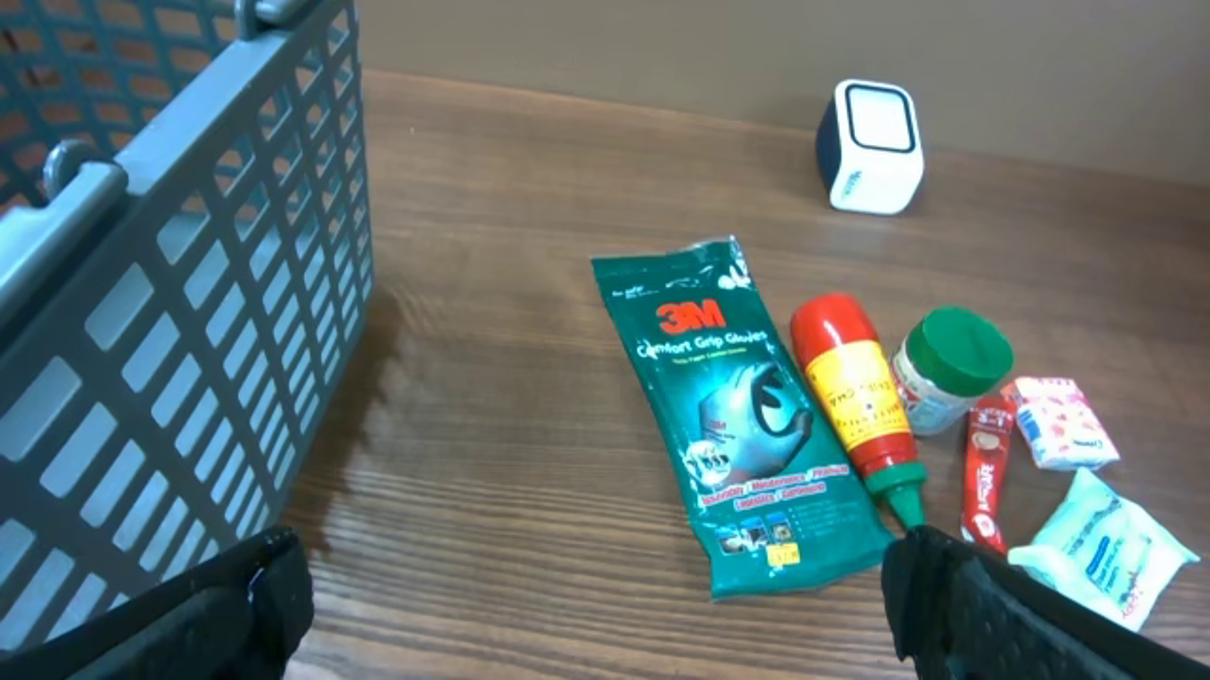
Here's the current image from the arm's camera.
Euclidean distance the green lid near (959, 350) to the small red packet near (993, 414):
101 mm
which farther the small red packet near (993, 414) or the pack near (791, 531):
The small red packet
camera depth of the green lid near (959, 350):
425 mm
